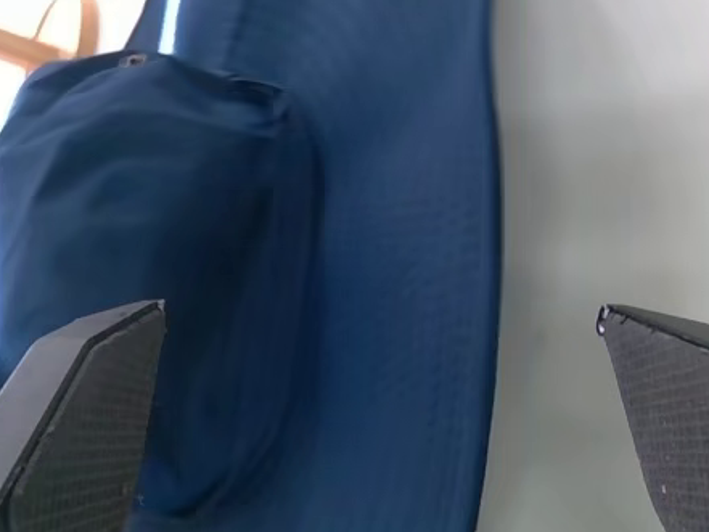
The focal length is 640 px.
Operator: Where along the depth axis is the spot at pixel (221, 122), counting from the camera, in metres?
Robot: About 0.175 m
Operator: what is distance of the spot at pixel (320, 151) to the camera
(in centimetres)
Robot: About 20.2 cm
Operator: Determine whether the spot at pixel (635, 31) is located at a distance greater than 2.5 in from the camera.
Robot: Yes
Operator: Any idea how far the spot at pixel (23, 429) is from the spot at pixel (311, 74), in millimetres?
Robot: About 172 mm
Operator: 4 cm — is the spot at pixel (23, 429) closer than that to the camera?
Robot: No
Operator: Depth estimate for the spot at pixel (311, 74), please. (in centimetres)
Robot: About 21.2 cm
